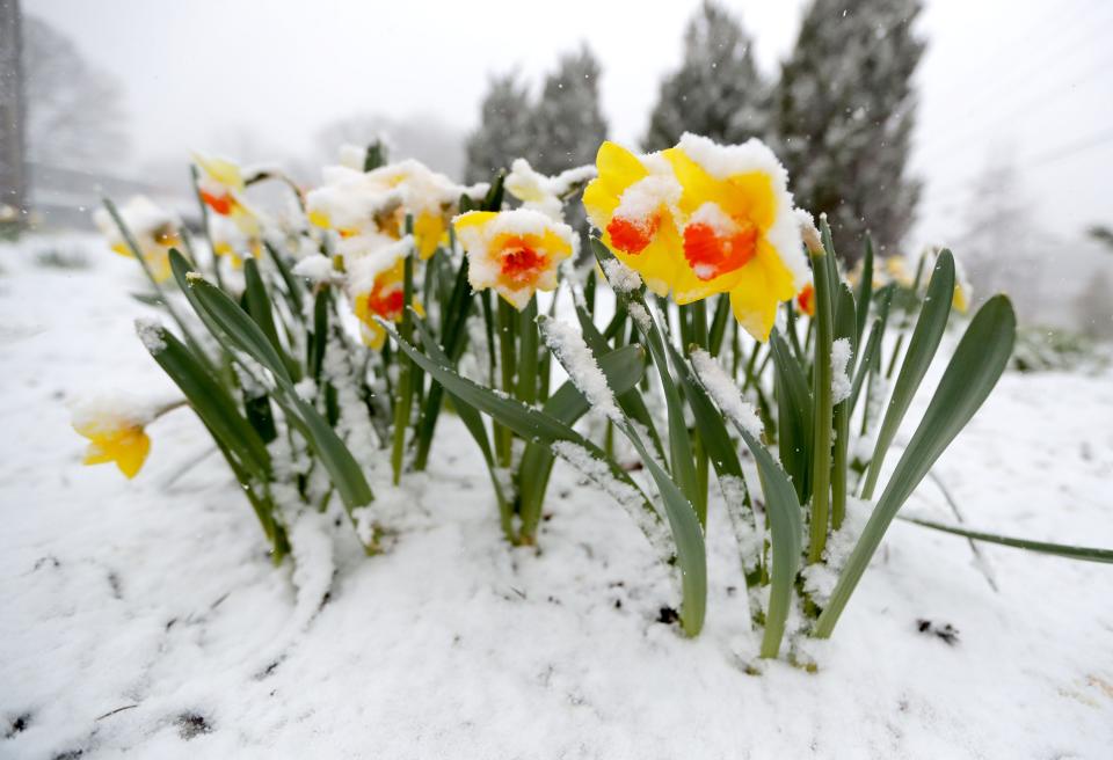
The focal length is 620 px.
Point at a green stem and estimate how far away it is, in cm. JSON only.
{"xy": [820, 411], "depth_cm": 34.9}
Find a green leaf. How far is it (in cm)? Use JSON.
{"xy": [933, 433], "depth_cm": 34.1}
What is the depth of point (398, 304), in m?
0.496
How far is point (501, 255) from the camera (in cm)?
38.5
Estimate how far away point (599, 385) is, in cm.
38.3
